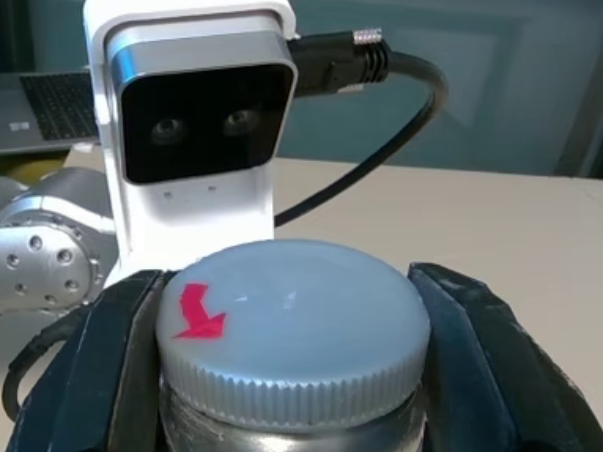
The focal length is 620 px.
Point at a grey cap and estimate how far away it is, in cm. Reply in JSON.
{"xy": [296, 337], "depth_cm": 10.1}
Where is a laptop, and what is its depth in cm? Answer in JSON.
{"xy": [13, 114], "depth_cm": 74.9}
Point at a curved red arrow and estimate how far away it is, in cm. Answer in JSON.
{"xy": [202, 326], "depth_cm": 10.5}
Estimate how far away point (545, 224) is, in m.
0.626
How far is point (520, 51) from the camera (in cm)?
131.6
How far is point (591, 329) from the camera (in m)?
0.468
